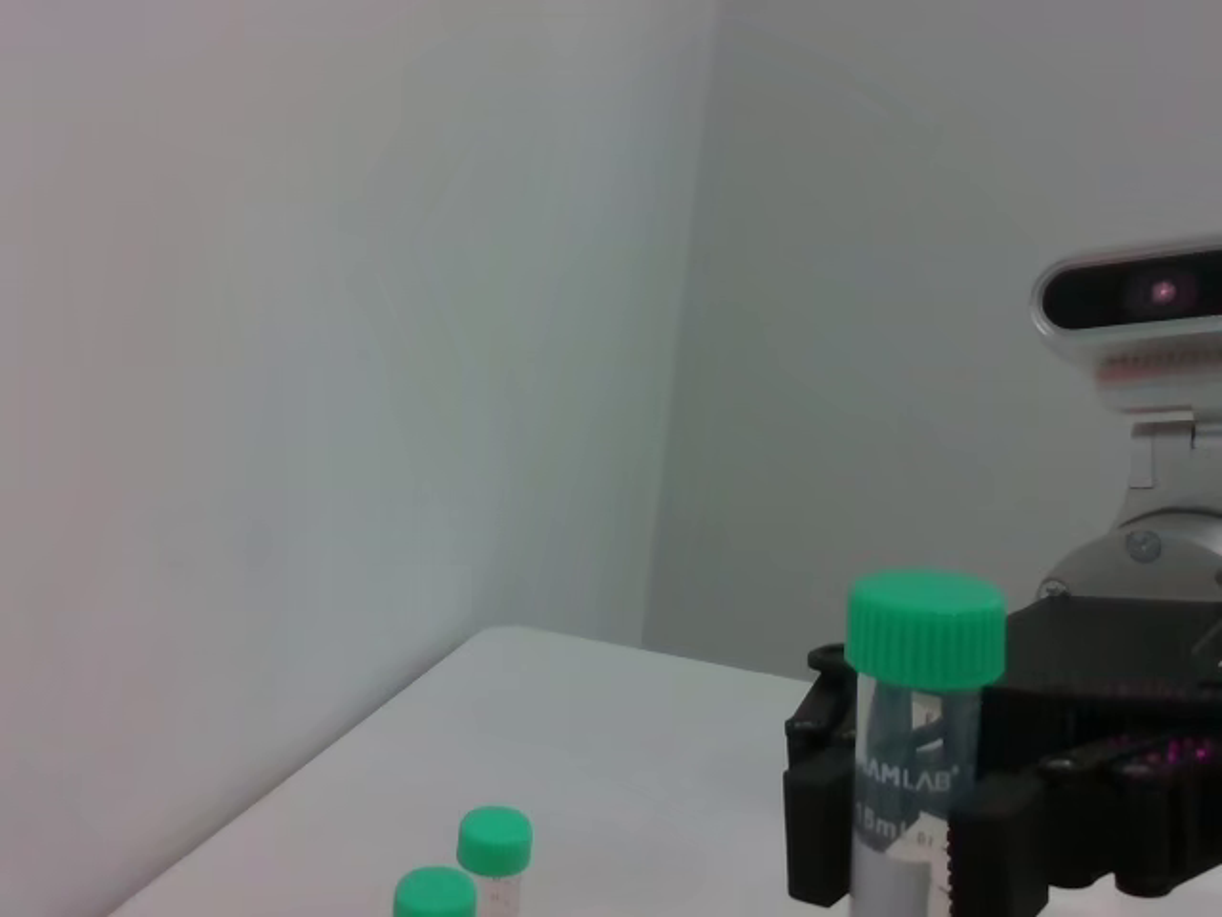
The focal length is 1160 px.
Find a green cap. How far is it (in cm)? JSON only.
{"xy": [493, 835], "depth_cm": 33.9}
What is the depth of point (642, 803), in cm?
62.3
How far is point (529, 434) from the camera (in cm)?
83.0
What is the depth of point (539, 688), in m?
0.745
